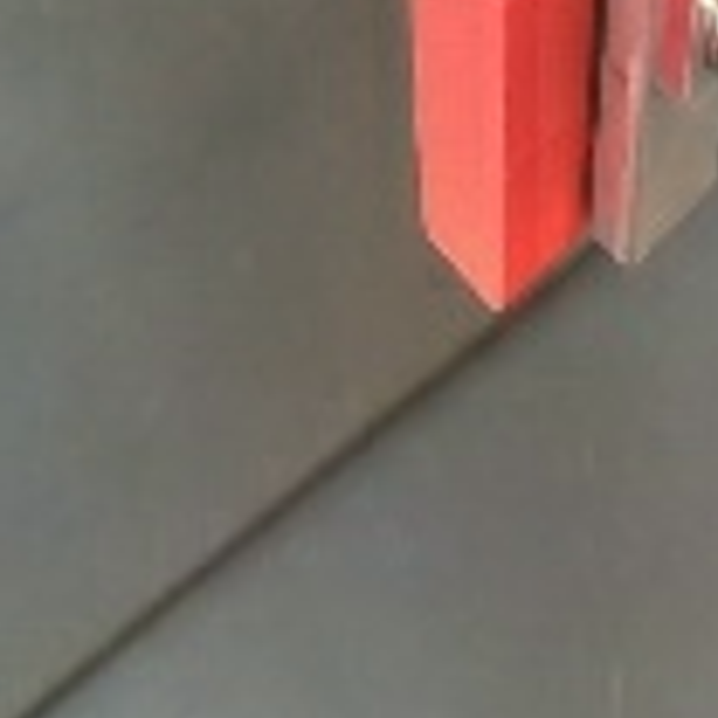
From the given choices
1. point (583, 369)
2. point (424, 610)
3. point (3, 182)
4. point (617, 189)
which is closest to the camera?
point (617, 189)

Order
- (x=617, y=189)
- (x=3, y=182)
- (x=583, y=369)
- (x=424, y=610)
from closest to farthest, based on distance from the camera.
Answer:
(x=617, y=189) → (x=3, y=182) → (x=424, y=610) → (x=583, y=369)

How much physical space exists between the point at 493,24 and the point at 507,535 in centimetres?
21.4

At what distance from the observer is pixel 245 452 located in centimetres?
31.0

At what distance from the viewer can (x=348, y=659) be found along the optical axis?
30.0cm

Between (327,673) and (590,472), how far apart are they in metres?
0.087

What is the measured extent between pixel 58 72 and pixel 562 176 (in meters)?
0.192

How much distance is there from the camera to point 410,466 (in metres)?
0.323

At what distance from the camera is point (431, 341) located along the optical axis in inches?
12.82

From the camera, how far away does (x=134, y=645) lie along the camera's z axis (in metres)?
0.310

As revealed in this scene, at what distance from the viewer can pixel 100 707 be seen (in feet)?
0.994

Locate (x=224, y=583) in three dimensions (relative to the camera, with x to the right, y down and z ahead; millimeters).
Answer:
(-37, 48, 314)

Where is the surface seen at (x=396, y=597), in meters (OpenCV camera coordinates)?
(0.011, 0.050, 0.305)

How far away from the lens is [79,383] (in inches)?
11.54

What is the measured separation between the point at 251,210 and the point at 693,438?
5.44 inches

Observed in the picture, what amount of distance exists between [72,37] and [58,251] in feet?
0.133

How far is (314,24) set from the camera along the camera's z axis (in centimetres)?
30.3

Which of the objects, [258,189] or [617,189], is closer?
[617,189]

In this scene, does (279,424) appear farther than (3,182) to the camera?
Yes

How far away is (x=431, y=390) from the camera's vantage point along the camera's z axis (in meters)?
0.333

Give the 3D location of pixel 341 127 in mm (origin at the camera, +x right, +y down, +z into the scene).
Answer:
(-4, -49, 309)

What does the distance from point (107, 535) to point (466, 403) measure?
0.349 ft

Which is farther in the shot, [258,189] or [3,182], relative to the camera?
[258,189]
